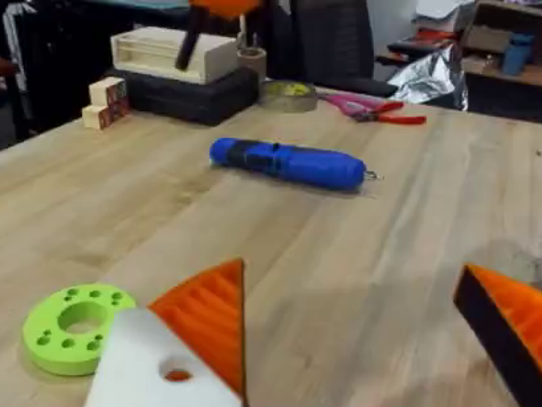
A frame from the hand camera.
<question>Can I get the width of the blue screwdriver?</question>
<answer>43 millimeters</answer>
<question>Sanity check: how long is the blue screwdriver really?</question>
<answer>227 millimeters</answer>
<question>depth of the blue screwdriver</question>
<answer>594 millimeters</answer>
